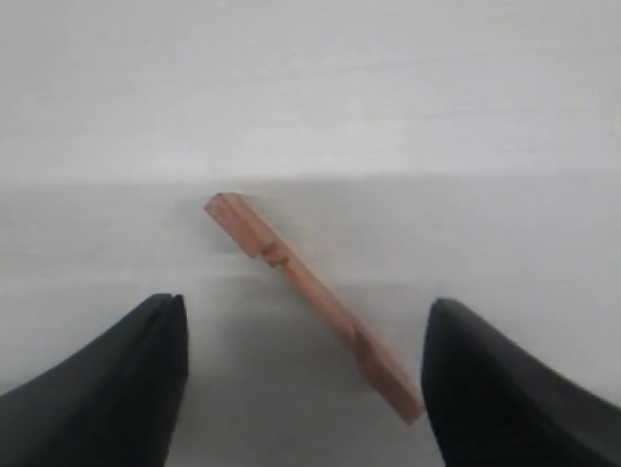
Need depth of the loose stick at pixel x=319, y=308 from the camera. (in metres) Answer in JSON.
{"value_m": 0.14}
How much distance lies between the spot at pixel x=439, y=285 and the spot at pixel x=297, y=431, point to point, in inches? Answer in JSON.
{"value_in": 2}
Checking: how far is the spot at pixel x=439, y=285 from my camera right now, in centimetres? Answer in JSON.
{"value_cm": 15}
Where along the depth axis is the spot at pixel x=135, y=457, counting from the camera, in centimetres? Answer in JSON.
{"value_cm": 9}
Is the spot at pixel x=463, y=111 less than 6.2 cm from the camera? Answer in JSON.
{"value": false}
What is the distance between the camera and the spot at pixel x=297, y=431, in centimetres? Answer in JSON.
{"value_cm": 15}
